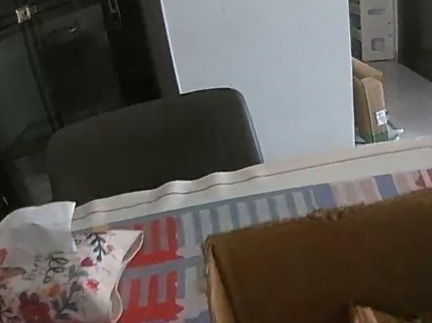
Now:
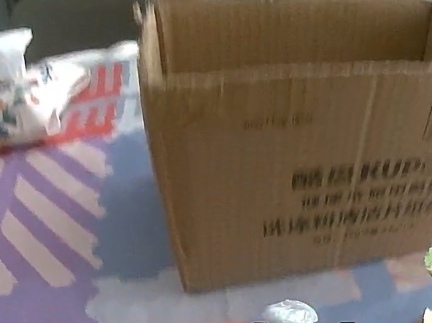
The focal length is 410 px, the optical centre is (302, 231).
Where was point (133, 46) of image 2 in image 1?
[184, 190]
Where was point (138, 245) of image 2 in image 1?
out of view
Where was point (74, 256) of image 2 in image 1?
out of view
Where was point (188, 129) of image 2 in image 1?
out of view
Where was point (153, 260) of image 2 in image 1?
out of view
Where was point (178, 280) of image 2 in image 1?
out of view
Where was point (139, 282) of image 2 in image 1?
out of view
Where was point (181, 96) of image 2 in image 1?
out of view
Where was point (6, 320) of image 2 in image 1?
out of view
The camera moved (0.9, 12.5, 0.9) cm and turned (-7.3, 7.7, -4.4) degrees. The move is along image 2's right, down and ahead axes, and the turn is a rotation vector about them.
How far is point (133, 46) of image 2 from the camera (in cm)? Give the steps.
In image 1: (184, 190)
Lens distortion: too large to triangulate
Depth ~ 53.8 cm
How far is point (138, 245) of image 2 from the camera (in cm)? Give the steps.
In image 1: out of view, so can't triangulate
Depth ~ 28.2 cm
